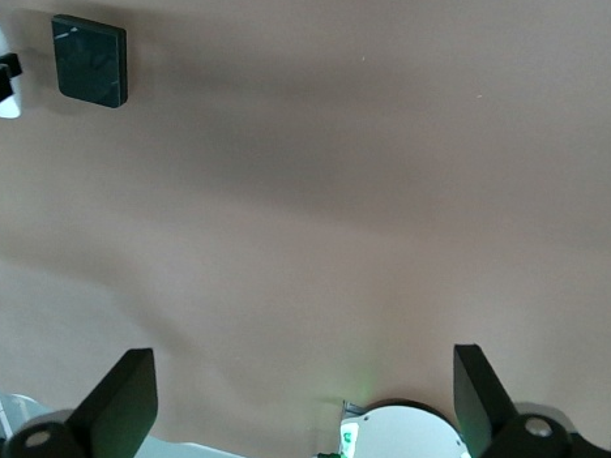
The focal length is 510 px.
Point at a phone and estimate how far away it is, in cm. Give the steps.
Pixel: (90, 48)
Endpoints: (90, 21), (90, 102)
Span in pixels = 102 - 21 = 81 px
True span: about 8.5 cm
Depth = focal length * true span / span in pixels = 510 * 8.5 / 81 = 53.5 cm
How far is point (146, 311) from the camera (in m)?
0.702
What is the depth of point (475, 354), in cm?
13.9
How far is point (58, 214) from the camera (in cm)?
65.0
